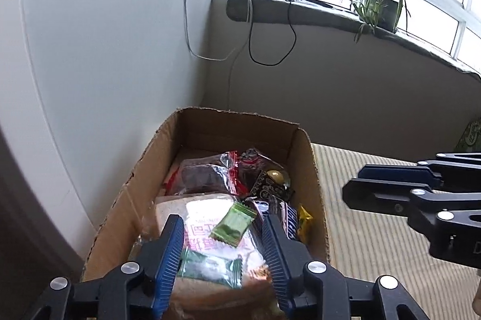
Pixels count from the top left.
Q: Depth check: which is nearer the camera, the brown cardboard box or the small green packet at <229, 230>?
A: small green packet
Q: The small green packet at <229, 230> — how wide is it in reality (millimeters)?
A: 22
